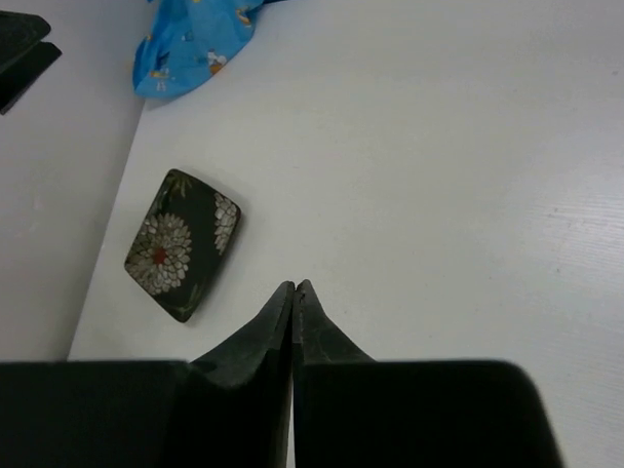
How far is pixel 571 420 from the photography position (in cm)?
34.8

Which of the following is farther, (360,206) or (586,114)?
(360,206)

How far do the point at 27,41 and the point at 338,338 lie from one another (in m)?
0.348

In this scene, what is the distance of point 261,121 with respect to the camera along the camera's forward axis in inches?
24.10

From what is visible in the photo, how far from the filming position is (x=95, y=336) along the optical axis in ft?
2.315

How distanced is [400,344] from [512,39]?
0.357 metres

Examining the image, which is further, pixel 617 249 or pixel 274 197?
pixel 274 197

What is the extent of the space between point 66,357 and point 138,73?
1.826ft

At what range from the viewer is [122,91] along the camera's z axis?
761 mm

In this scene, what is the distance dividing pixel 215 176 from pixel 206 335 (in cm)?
24.3

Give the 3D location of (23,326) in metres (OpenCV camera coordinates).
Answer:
(-0.506, 0.163, 0.699)

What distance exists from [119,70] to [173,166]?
0.231 metres

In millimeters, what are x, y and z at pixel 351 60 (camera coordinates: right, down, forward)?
(54, -237, 552)

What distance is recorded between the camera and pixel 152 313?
0.645 metres

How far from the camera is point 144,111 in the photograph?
2.550ft

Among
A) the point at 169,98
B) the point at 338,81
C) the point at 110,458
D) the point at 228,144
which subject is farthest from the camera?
the point at 169,98

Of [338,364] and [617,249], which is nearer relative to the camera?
[338,364]

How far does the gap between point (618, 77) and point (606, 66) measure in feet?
0.056

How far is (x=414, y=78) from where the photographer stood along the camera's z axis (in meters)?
0.497

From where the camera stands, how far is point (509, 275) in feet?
1.289

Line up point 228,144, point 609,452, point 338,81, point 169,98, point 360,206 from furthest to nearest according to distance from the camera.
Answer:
point 169,98, point 228,144, point 338,81, point 360,206, point 609,452

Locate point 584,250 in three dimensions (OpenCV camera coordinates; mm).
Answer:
(249, 16, 368)

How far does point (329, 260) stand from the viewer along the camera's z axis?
0.502 metres
